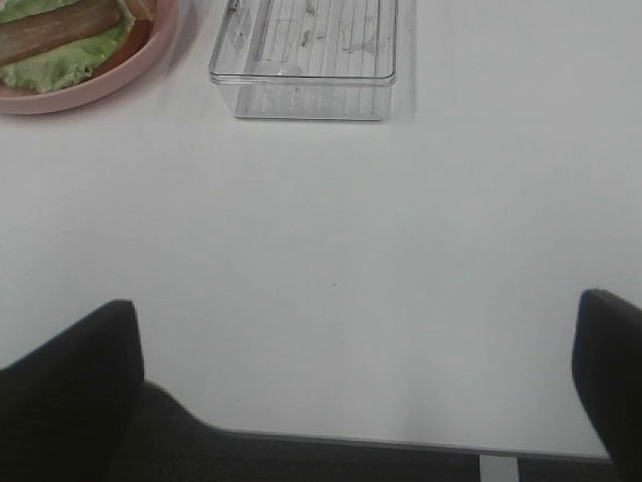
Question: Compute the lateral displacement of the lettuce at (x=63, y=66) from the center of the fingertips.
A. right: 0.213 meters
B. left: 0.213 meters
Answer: B

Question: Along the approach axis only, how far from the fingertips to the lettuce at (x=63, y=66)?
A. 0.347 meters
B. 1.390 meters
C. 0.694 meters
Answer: A

